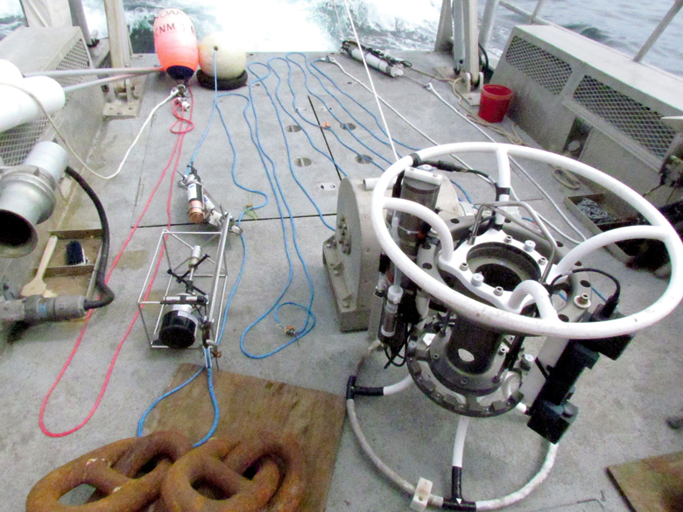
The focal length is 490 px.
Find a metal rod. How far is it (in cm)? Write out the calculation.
Location: (94, 71)
Edges: (25, 74), (162, 69)
Apparent size = √((162 - 25)² + (74 - 69)²) = 137 px
True size ≈ 66.9 cm
Depth = focal length · true size / apparent size = 490 · 66.9 / 137 = 239.3 cm
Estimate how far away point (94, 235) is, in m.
2.180
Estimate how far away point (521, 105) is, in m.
3.297
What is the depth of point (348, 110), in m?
3.341
